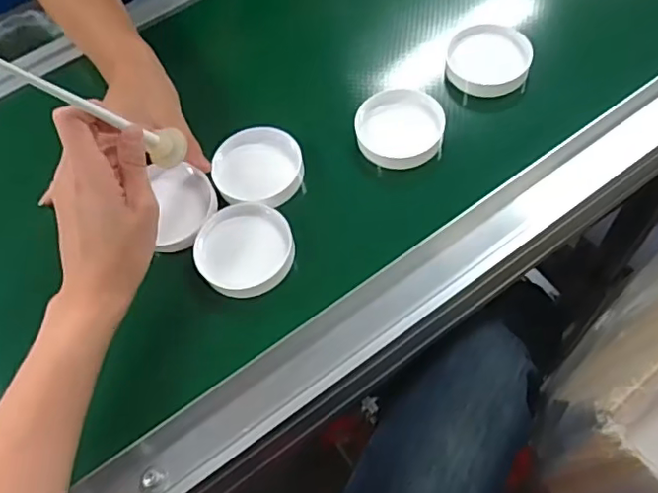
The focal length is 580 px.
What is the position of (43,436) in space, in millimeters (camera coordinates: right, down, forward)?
(-170, 114, 358)

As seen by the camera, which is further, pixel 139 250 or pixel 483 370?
pixel 483 370

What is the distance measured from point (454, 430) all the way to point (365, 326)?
12.0cm

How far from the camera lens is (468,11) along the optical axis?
96.4 cm

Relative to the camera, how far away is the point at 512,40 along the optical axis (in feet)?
1.773

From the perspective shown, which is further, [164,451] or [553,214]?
[553,214]

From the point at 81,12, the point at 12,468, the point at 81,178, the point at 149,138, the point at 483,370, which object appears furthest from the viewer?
the point at 81,12

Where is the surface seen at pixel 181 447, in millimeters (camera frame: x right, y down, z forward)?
(-104, 141, 416)

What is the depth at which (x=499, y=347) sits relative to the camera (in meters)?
0.509

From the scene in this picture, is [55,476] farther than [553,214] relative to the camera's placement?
No

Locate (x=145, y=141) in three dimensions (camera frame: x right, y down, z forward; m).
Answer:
(-0.136, -0.078, 0.441)

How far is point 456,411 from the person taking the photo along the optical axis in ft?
1.568

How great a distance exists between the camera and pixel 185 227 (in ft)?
1.611

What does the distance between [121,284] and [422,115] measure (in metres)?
0.293

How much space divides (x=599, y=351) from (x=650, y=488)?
12.6cm

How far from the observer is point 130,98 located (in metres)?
0.514

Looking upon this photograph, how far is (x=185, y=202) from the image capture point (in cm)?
50.0

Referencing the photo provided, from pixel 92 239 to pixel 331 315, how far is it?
6.95 inches

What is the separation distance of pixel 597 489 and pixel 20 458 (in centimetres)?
38.6

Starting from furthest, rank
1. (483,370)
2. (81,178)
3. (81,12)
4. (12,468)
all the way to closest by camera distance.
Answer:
(81,12), (483,370), (81,178), (12,468)

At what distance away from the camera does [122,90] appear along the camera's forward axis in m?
0.521

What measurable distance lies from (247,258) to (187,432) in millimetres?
136

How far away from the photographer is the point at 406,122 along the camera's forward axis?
0.525m
